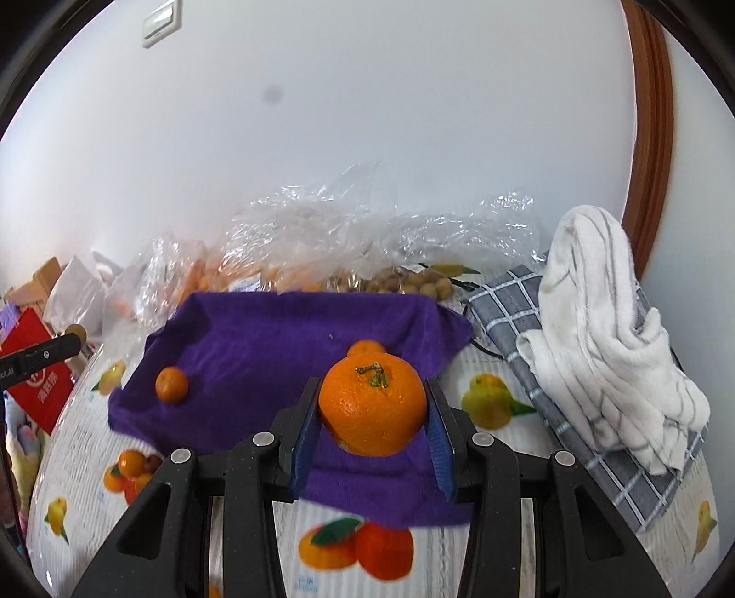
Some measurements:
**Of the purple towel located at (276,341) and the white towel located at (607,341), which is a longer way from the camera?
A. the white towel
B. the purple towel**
B. the purple towel

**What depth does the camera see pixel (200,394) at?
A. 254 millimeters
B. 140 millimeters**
A. 254 millimeters

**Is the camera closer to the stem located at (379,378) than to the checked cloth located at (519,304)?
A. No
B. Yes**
B. Yes

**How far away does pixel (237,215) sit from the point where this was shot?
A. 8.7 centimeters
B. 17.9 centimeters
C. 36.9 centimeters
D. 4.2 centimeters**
C. 36.9 centimeters

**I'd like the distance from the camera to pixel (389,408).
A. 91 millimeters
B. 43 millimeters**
A. 91 millimeters

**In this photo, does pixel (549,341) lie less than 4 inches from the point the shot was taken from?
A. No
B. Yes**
A. No

